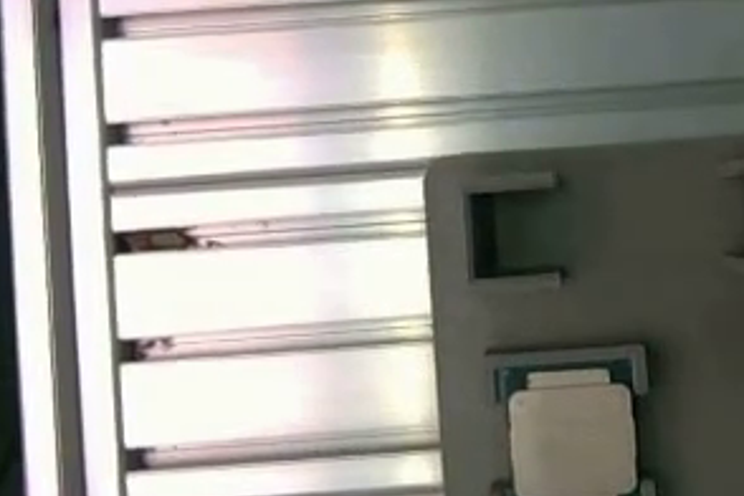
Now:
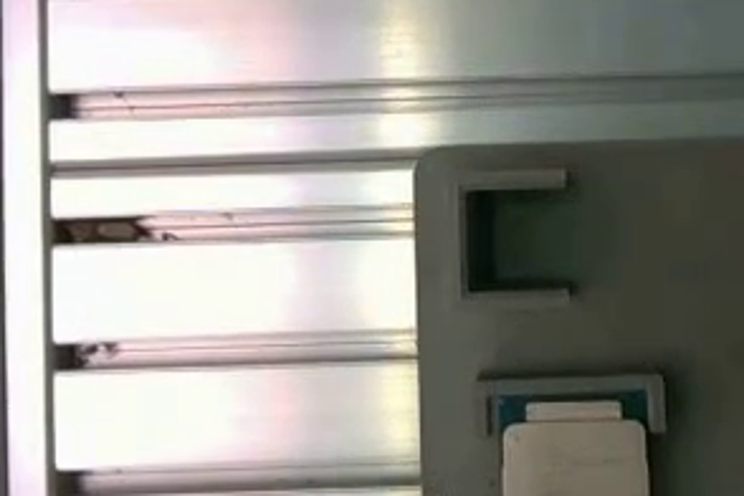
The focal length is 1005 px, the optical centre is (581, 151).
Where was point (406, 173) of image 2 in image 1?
[417, 180]
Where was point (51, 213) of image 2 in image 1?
[112, 228]
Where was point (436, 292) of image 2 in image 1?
[447, 281]
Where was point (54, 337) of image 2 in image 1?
[118, 334]
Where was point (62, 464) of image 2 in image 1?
[129, 443]
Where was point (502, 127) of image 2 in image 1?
[498, 137]
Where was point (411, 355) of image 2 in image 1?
[427, 337]
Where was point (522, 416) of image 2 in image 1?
[525, 384]
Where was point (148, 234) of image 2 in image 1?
[194, 242]
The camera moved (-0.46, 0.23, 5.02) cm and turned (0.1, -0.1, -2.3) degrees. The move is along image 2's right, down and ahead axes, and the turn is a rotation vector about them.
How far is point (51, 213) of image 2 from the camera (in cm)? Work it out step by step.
Match in image 1: (112, 228)
Lens distortion: small
With the camera's turn undone = (112, 228) rotated by (-0.1, 0.1, 2.3) degrees = (111, 211)
Parallax in x = 111 - 51 = 60 px
Pixels from centre = 111 - 581 = -470 px
Depth = (focal length * move right - pixels from centre * move ahead) / parallax = (1005 * (-0.46) - (-470) * 5.02) / 60 = (-462.3 - (-2359.4)) / 60 = 1897.1 / 60 = 31.6 cm
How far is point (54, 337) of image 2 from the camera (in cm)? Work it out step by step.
Match in image 1: (118, 334)
Lens distortion: small
With the camera's turn undone = (118, 334) rotated by (-0.1, 0.1, 2.3) degrees = (113, 317)
Parallax in x = 113 - 54 = 59 px
Pixels from centre = 113 - 581 = -468 px
Depth = (focal length * move right - pixels from centre * move ahead) / parallax = (1005 * (-0.46) - (-468) * 5.02) / 59 = (-462.3 - (-2349.36)) / 59 = 1887.06 / 59 = 32.0 cm
